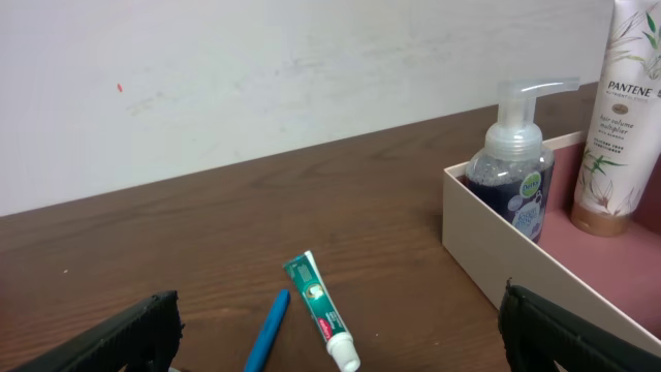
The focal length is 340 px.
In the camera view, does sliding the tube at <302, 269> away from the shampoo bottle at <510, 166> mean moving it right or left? left
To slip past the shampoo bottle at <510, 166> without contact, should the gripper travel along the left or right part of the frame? left
